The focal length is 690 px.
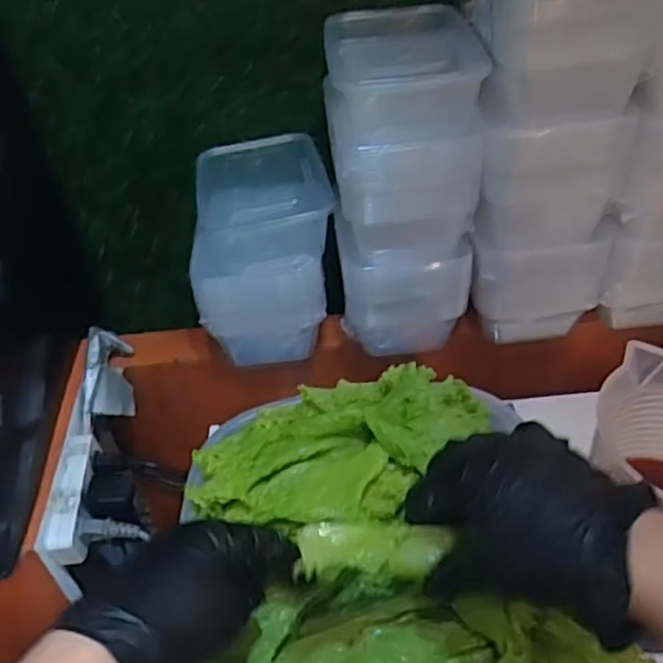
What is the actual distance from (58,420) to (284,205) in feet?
0.987

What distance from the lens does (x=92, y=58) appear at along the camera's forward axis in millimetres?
633

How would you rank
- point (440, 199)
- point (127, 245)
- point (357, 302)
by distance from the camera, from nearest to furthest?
point (440, 199) → point (357, 302) → point (127, 245)

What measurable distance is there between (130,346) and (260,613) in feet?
1.219

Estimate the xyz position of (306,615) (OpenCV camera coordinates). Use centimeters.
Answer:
(-1.6, 18.5, 44.8)

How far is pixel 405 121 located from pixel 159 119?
27.5 cm

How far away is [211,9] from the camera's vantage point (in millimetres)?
617

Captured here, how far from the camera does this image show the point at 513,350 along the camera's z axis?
734 mm

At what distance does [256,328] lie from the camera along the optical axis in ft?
2.123

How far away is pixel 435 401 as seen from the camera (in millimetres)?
474

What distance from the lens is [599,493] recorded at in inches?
11.90

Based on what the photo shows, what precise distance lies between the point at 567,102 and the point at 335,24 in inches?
8.36

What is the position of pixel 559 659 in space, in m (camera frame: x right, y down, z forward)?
(0.126, 0.181, 0.380)

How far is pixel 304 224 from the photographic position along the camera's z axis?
60.5 cm

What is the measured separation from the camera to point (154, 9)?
1.999 ft

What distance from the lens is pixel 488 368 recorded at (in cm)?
74.0

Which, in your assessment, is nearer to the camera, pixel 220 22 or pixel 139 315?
pixel 220 22

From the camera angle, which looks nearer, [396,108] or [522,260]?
[396,108]

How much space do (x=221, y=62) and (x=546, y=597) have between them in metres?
0.543

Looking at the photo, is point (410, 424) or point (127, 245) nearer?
point (410, 424)

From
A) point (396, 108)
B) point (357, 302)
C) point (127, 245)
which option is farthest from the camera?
point (127, 245)

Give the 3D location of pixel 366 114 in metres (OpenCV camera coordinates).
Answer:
(0.026, -0.164, 0.518)

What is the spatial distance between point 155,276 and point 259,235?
248 mm
